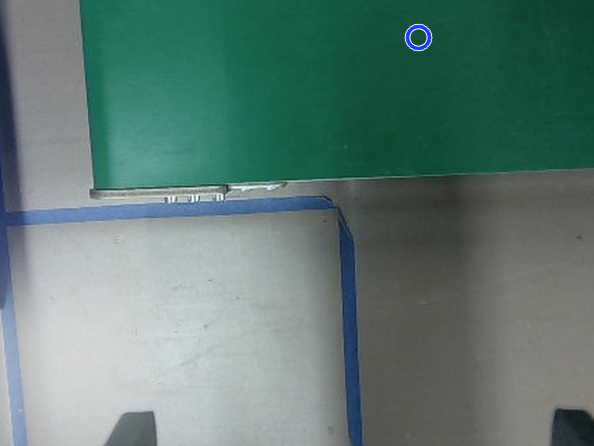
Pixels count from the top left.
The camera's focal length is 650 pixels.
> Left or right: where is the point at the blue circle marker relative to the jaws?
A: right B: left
A
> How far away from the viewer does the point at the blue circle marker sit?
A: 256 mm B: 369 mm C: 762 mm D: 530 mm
B
